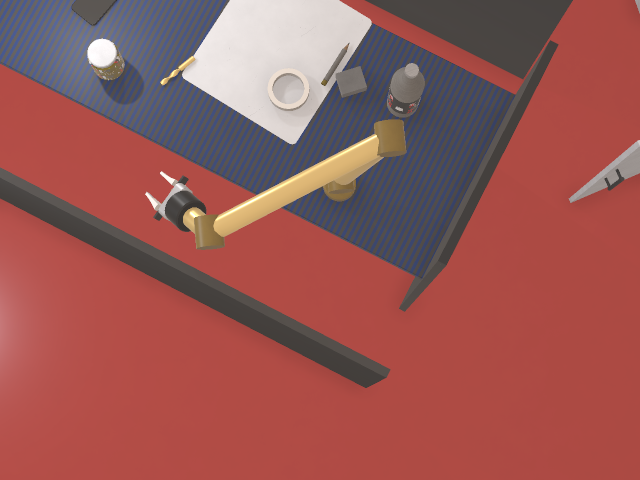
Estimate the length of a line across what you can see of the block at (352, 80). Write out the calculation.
Actual size ~ 6.0 cm
Edges: (339, 85), (363, 77)
Size in pixels = sqrt((363 - 339)**2 + (85 - 77)**2) = 25 px
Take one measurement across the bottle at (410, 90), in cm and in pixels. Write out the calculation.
Actual size ~ 7.2 cm
Edges: (390, 86), (421, 93)
Size in pixels = sqrt((421 - 390)**2 + (93 - 86)**2) = 32 px
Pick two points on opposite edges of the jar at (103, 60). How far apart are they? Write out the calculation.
Actual size ~ 6.9 cm
Edges: (92, 66), (119, 52)
Size in pixels = sqrt((119 - 92)**2 + (66 - 52)**2) = 30 px
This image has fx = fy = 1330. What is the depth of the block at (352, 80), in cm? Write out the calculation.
Distance from the camera = focal length * actual size / size in pixels = 1330 * 6.0 / 25 = 319.2 cm
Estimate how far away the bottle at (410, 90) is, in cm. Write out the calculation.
Distance from the camera = focal length * actual size / size in pixels = 1330 * 7.2 / 32 = 299.2 cm
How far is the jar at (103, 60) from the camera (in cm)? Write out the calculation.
Distance from the camera = focal length * actual size / size in pixels = 1330 * 6.9 / 30 = 305.9 cm
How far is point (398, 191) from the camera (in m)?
3.167
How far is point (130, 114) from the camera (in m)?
3.187
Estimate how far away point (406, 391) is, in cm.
387.7
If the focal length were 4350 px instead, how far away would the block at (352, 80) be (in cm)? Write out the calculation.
Distance from the camera = focal length * actual size / size in pixels = 4350 * 6.0 / 25 = 1044.0 cm
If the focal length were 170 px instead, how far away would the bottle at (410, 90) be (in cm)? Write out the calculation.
Distance from the camera = focal length * actual size / size in pixels = 170 * 7.2 / 32 = 38.2 cm
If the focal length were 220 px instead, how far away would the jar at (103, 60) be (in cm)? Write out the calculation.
Distance from the camera = focal length * actual size / size in pixels = 220 * 6.9 / 30 = 50.6 cm
